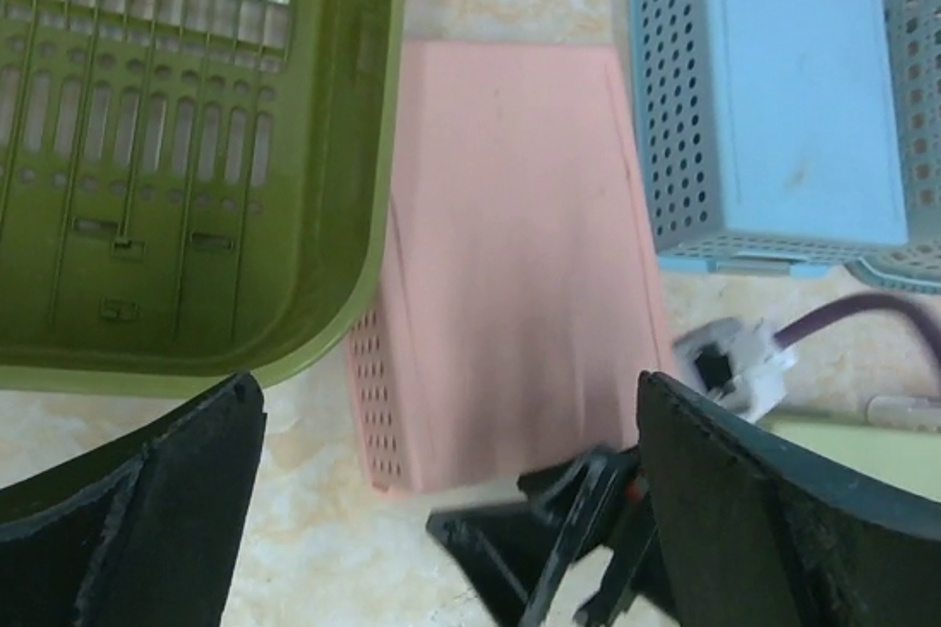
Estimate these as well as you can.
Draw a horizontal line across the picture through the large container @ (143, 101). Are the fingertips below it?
yes
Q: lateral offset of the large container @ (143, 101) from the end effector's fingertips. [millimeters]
186 millimeters to the left
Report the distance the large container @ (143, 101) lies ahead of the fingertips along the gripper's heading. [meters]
0.266 meters
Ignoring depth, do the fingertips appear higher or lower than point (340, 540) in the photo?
higher
